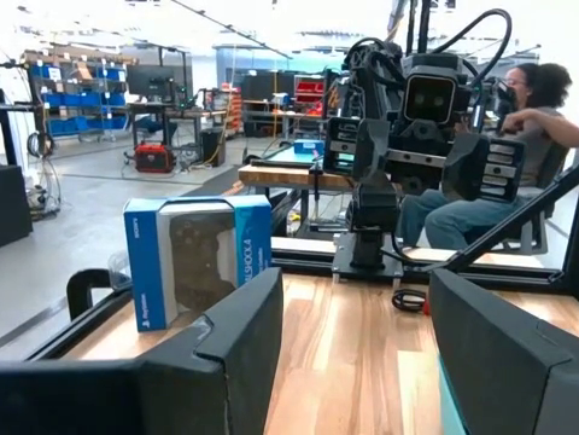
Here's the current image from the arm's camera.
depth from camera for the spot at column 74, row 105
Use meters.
Approximately 5.21 metres.
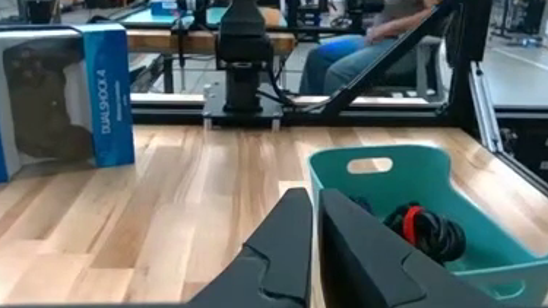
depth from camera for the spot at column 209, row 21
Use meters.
Approximately 1.71 metres.
